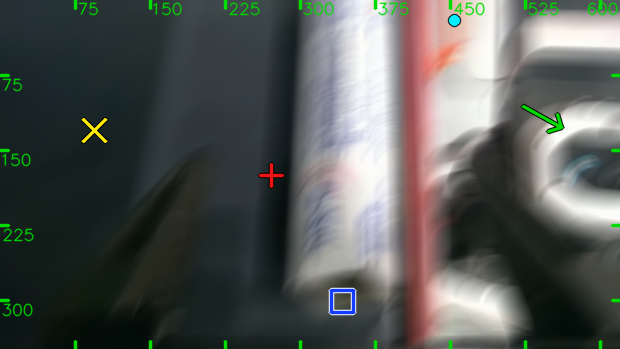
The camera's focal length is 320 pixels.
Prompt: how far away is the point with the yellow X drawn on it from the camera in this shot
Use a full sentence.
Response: The depth of the point with the yellow X drawn on it is 192 millimetres.

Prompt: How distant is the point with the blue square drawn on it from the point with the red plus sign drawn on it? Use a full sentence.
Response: As the crow flies, the point with the red plus sign drawn on it to the point with the blue square drawn on it is 91 millimetres.

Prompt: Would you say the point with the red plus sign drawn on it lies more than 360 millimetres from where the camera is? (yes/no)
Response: No.

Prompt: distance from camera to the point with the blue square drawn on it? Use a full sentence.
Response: The z-distance from the camera to the point with the blue square drawn on it is 115 millimetres.

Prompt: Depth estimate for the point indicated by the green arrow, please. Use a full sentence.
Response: From the viewpoint of this photo, the point indicated by the green arrow is 357 millimetres away.

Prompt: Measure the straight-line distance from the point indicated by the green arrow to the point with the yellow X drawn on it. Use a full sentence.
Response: A straight line from the point indicated by the green arrow to the point with the yellow X drawn on it would be 449 millimetres long.

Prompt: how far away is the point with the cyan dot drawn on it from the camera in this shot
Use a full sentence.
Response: The point with the cyan dot drawn on it lies at roughly 1297 millimetres from the camera.

